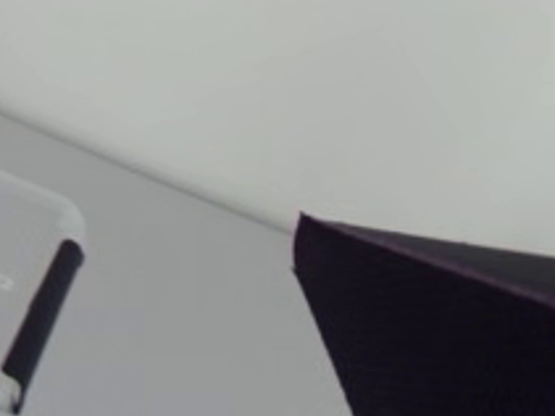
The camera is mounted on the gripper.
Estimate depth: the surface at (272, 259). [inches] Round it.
Roughly 28 inches from the viewpoint.
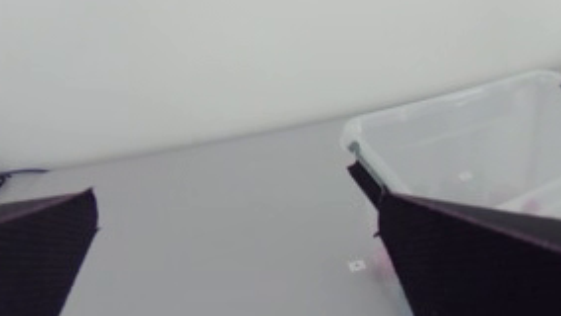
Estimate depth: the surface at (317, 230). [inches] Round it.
Roughly 22 inches from the viewpoint.
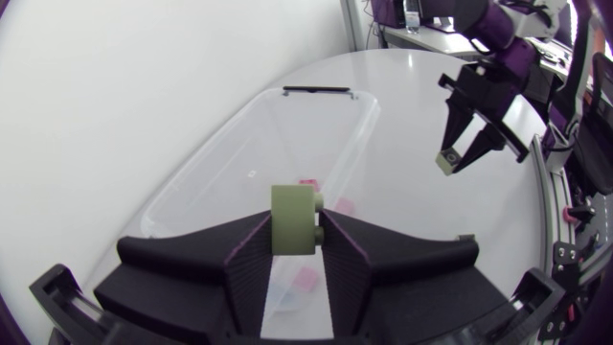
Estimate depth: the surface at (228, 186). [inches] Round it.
Roughly 12 inches from the viewpoint.
